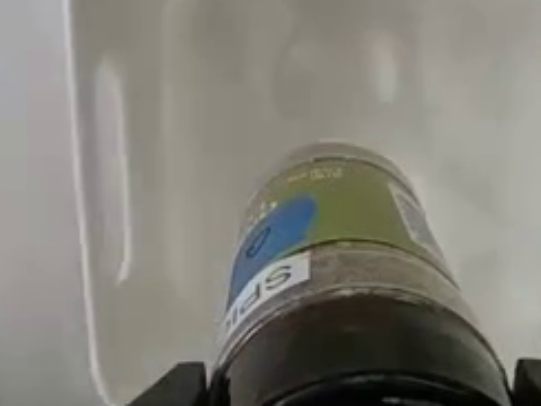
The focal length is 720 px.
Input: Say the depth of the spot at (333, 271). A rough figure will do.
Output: Around 10 centimetres.
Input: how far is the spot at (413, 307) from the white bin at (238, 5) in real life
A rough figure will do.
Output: Estimated: 18 centimetres.
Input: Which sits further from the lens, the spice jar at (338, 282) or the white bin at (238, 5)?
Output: The white bin is more distant.
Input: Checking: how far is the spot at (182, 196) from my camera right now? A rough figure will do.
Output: Depth: 25 centimetres.
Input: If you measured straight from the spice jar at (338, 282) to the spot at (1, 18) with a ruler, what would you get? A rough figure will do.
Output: Around 19 centimetres, point to point.
